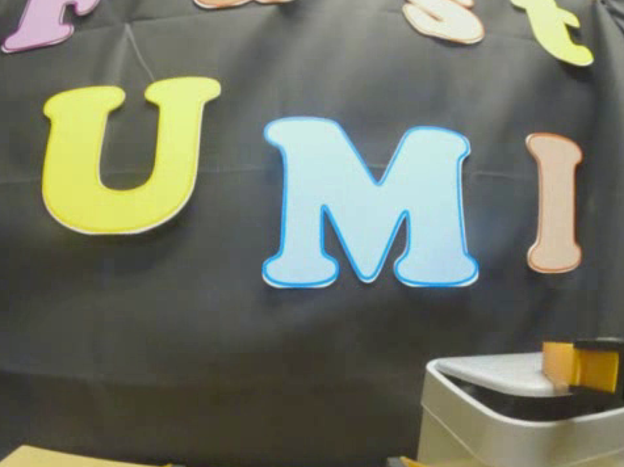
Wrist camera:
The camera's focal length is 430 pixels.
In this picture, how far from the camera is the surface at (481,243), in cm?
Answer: 78.1 centimetres
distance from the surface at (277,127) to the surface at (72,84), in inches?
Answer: 17.9 inches
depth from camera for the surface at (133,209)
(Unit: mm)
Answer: 709 millimetres
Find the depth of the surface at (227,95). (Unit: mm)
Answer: 768 millimetres
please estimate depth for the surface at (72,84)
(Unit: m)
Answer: 0.736 metres
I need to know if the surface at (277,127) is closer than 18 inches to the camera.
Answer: No
